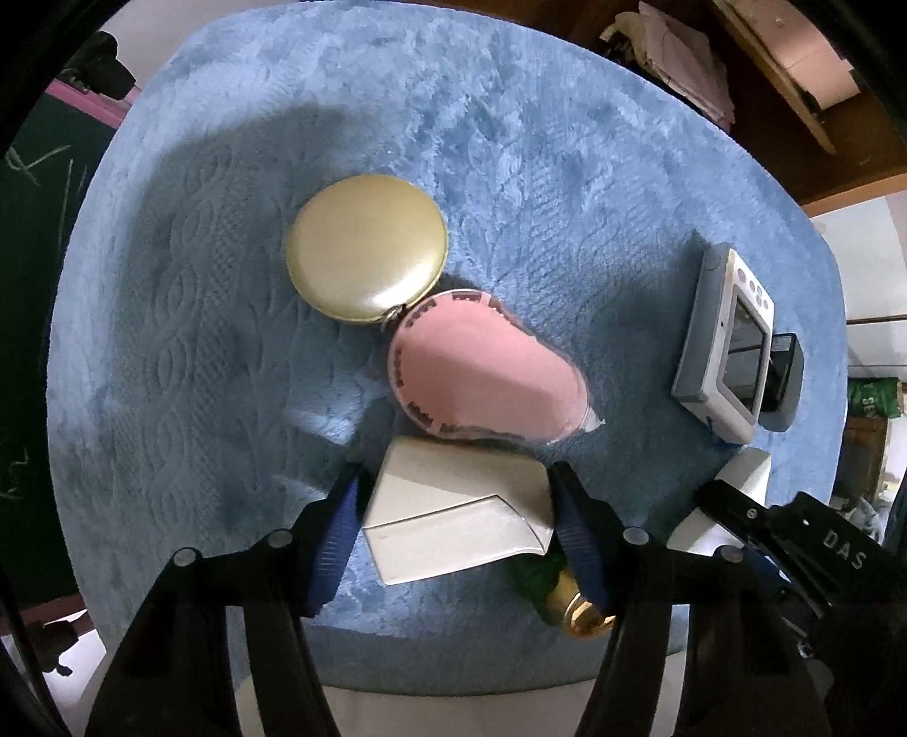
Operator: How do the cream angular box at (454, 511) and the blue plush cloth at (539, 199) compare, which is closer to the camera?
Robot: the cream angular box
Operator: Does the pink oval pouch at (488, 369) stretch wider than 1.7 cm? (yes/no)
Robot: yes
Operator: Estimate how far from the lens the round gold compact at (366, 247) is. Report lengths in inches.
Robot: roughly 3.9 in
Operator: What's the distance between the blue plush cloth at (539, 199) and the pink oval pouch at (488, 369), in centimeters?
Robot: roughly 7.6 cm
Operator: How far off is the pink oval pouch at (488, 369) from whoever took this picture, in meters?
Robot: roughly 0.108 m
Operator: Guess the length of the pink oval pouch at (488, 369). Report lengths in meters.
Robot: roughly 0.063 m
